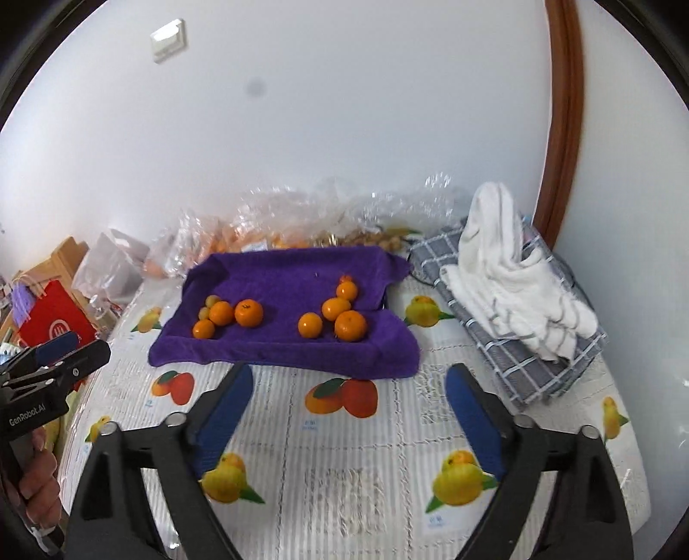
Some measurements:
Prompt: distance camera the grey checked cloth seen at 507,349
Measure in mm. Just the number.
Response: 281

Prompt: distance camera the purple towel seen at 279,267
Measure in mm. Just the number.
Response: 467

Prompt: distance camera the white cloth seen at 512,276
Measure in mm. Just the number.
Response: 285

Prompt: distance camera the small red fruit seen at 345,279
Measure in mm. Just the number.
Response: 408

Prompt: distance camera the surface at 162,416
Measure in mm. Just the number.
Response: 265

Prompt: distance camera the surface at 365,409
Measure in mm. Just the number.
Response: 275

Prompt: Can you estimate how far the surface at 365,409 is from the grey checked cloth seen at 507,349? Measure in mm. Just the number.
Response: 187

